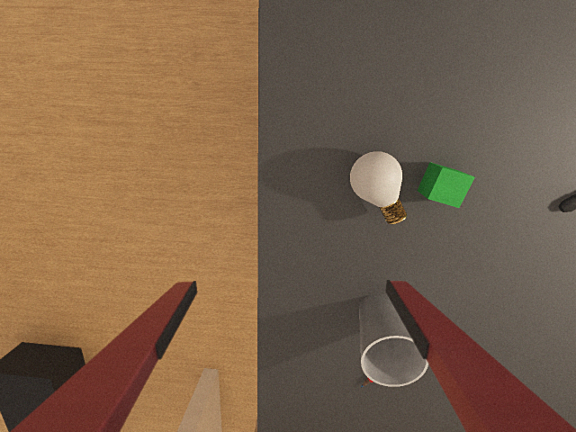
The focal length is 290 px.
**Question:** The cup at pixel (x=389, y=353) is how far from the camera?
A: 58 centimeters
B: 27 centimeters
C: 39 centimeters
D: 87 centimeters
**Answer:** C

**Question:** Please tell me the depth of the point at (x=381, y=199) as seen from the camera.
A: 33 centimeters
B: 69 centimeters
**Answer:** A

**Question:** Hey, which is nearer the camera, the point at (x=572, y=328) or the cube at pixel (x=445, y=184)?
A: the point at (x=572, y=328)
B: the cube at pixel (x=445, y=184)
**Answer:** B

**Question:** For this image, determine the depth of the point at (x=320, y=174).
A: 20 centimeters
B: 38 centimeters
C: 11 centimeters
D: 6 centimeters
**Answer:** B

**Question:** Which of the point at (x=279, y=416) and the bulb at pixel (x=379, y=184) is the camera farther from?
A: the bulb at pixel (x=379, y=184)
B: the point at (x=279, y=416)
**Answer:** B

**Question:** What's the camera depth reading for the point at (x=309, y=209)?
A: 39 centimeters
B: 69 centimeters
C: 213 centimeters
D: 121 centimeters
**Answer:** A

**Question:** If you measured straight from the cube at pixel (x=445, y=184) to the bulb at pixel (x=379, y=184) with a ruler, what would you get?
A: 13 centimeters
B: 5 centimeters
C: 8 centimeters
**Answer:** C

